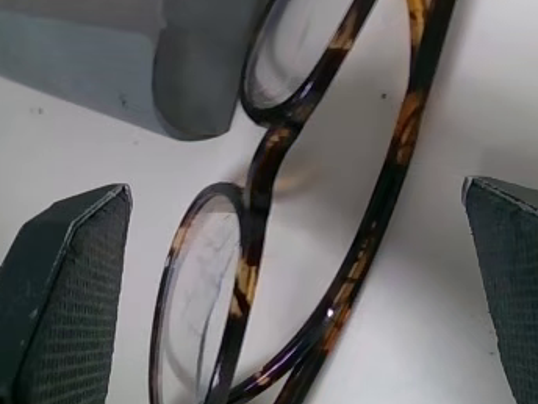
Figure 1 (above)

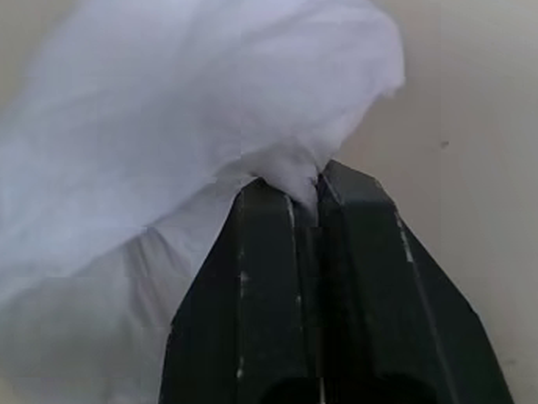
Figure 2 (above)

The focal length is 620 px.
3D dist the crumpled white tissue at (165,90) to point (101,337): 0.038 metres
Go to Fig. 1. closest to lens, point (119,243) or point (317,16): point (119,243)
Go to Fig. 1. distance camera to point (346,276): 0.118 metres
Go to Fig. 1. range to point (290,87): 0.132 metres
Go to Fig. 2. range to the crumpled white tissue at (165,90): 0.095 metres
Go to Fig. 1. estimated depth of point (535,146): 0.106 metres
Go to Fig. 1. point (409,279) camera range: 0.115 metres
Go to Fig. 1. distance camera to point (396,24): 0.122 metres
